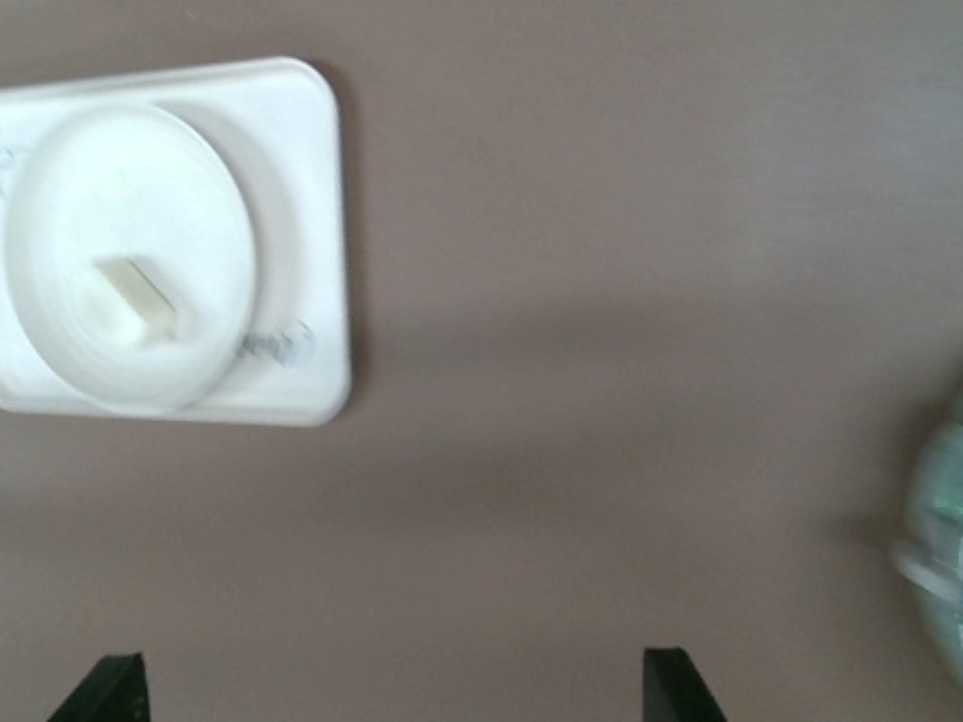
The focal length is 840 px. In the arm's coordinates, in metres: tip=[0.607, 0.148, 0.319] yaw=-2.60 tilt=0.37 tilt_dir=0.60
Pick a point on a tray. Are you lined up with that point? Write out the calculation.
Tray: at (306, 228)
Where the gripper would land: (639, 392)
Gap right in the image ≈ -0.201 m
Gap up in the image ≈ 0.092 m
Image right, in the arm's axes = (cos(yaw), sin(yaw)) = (cos(-2.60), sin(-2.60)) = (-0.857, -0.516)
Image up, in the arm's axes = (-sin(yaw), cos(yaw)) = (0.516, -0.857)
Move = gap right × image right + gap up × image up = -0.201 × (-0.857, -0.516) + 0.092 × (0.516, -0.857) = (0.220, 0.025) m
Target = tip + move = (0.607, 0.148) + (0.220, 0.025) = (0.827, 0.173) m
Distance to move = √(0.220² + 0.025²) = 0.221 m
Lined up (within 0.02 m)? 0.221 ≥ 0.02, so no
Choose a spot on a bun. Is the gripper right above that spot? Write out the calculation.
Bun: at (133, 298)
Where the gripper would land: (639, 392)
Gap right in the image ≈ -0.317 m
Gap up in the image ≈ 0.051 m
Image right, in the arm's axes = (cos(yaw), sin(yaw)) = (cos(-2.60), sin(-2.60)) = (-0.857, -0.516)
Image up, in the arm's axes = (-sin(yaw), cos(yaw)) = (0.516, -0.857)
Move = gap right × image right + gap up × image up = -0.317 × (-0.857, -0.516) + 0.051 × (0.516, -0.857) = (0.298, 0.120) m
Target = tip + move = (0.607, 0.148) + (0.298, 0.120) = (0.905, 0.268) m
Distance to move = √(0.298² + 0.120²) = 0.321 m
Lined up (within 0.02 m)? 0.321 ≥ 0.02, so no
